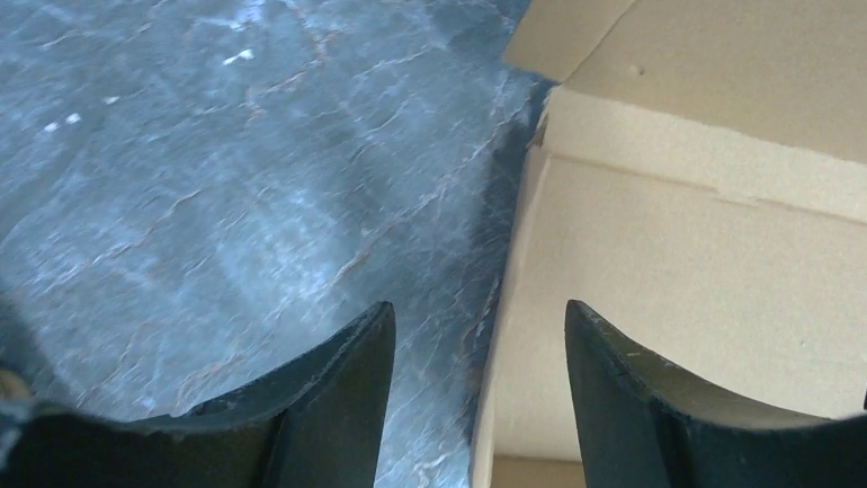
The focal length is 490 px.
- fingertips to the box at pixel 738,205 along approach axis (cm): 7.4
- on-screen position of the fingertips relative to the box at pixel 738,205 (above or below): below
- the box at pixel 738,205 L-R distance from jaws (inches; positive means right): 4.6
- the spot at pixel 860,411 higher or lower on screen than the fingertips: lower
